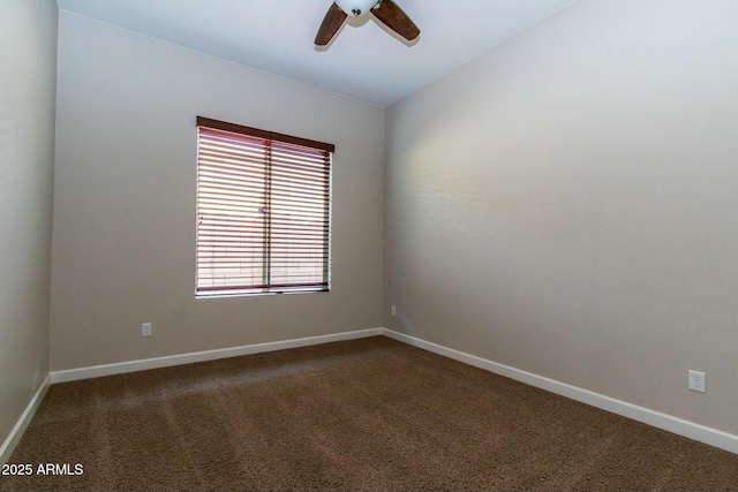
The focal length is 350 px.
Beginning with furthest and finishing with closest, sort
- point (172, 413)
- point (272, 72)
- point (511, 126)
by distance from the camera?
1. point (272, 72)
2. point (511, 126)
3. point (172, 413)

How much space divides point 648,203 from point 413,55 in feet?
7.30

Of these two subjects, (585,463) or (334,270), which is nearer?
(585,463)

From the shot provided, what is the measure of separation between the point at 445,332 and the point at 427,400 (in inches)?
44.8

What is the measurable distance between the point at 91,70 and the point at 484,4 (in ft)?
9.99

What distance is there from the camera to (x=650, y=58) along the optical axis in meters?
2.12

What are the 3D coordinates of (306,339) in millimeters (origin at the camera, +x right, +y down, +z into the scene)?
(-676, 1004, 3748)

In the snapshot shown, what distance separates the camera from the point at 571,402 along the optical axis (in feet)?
7.84

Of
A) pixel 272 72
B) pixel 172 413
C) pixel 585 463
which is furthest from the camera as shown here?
pixel 272 72

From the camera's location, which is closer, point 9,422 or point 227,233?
point 9,422

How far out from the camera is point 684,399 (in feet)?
6.49

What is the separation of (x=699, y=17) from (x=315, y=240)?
11.0 ft

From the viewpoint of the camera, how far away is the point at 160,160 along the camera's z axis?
3.01 metres

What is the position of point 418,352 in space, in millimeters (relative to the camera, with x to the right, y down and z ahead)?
(505, 1094, 3594)

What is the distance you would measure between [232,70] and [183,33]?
500 millimetres

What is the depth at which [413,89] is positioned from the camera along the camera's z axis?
383 centimetres

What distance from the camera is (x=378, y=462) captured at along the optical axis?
168 centimetres

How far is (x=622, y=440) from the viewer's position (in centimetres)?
191

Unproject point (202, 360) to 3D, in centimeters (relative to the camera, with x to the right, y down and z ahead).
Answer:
(-152, 104, 318)

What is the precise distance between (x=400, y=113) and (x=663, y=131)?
260 centimetres

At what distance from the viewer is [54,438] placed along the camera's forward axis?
1.85 meters

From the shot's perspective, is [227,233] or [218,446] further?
[227,233]

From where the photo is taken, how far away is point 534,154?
272cm
